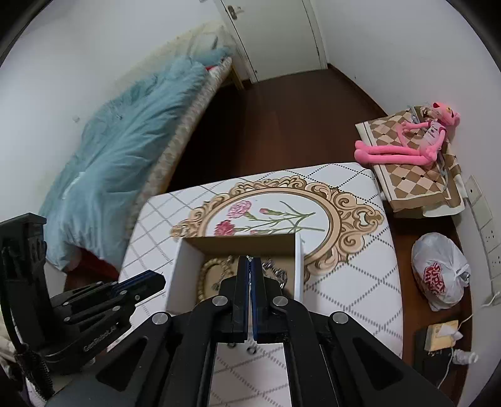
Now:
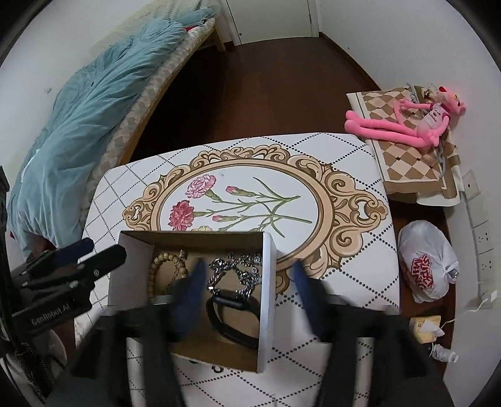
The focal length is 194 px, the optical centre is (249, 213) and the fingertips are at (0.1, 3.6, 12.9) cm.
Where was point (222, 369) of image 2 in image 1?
[255, 351]
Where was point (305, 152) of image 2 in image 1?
[318, 180]
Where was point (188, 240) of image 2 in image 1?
[235, 246]
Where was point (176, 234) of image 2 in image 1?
[228, 238]
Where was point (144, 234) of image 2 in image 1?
[202, 240]
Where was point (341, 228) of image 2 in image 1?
[347, 233]
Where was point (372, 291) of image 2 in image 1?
[374, 279]
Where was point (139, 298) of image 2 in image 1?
[190, 295]
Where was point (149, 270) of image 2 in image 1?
[199, 274]
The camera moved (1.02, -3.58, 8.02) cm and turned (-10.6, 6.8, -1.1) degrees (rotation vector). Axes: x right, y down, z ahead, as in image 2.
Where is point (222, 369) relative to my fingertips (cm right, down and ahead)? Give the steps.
Match in image 1: (255, 351)
Lens distortion: too large to triangulate
Depth by eye ≈ 17.2 cm
Right of the camera ≈ -3.2 cm
Down from the camera ≈ 18.6 cm
From the fingertips = (right, down, depth) − fingertips = (-3.2, 18.6, 17.2) − (0.1, 3.6, 12.9) = (-3.3, 15.0, 4.3) cm
If I closed now, would that point be between the fingertips? no
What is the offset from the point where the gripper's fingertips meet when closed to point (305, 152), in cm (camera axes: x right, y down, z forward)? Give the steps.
Match in image 1: (318, 180)
Lens distortion: small
With the camera's turn undone = (318, 180) rotated by (10.6, -6.8, 1.1) degrees = (297, 144)
Disparity in x = 297 − 305 = -8 px, too small to triangulate
Depth by eye ≈ 25.8 cm
Right of the camera ≈ 8.0 cm
Down from the camera ≈ -8.7 cm
From the fingertips = (right, down, depth) − fingertips = (8.0, -8.7, 25.8) − (0.1, 3.6, 12.9) = (7.9, -12.3, 12.9) cm
If I closed now, would that point be between the fingertips? no
